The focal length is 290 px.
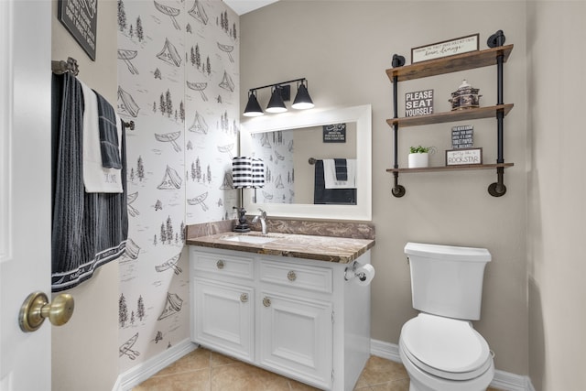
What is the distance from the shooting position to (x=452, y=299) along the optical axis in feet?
5.67

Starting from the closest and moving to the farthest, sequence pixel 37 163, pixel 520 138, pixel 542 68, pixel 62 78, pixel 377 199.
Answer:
pixel 37 163, pixel 62 78, pixel 542 68, pixel 520 138, pixel 377 199

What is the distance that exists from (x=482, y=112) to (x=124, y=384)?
2658mm

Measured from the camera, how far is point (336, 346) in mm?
1656

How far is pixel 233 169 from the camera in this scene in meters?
2.50

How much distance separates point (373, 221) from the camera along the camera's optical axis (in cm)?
217

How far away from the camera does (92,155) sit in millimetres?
1034

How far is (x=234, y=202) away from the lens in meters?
2.71

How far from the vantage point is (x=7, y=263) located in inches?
18.3

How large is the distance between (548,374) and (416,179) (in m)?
1.21

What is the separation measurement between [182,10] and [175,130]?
912 mm

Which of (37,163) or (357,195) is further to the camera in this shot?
(357,195)

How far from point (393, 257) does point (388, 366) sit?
2.44 feet

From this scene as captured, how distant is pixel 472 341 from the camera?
4.78 feet

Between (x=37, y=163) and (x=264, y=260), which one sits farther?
(x=264, y=260)

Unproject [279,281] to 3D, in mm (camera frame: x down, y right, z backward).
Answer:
(538, -83, -1830)

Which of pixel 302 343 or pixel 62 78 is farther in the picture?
pixel 302 343

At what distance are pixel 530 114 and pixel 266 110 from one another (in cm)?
180

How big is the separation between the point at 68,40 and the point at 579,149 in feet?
6.12

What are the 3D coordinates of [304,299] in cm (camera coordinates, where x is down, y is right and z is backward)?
(62, 7, -175)

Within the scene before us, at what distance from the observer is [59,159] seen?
33.6 inches

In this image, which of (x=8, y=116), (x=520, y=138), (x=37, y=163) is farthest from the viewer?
(x=520, y=138)

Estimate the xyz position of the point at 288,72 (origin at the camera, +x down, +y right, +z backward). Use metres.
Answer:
(-1.05, -0.04, -2.51)
